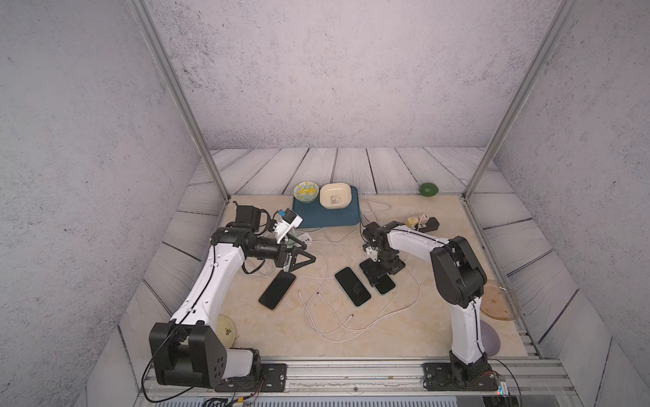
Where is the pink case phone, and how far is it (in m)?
(272, 296), 0.908 m
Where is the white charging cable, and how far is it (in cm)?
(312, 312), 87.3 cm
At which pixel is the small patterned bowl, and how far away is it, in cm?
(304, 192), 121.1 cm
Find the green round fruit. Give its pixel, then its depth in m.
(427, 189), 1.203 m
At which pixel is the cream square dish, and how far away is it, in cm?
(333, 195), 119.4 cm
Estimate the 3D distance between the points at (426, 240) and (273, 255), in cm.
38.7
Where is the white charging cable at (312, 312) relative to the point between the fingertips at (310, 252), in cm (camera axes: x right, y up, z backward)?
-0.7, -22.5, -14.4
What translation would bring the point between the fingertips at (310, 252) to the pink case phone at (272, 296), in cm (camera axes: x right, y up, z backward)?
-15.0, -18.1, -17.9
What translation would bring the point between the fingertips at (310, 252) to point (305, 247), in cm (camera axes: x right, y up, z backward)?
-1.9, 0.9, -4.2
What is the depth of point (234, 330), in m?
0.82
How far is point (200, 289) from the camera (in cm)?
46.1
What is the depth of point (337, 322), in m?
0.85
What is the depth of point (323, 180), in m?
1.21
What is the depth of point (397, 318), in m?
0.86
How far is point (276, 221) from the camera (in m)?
0.67
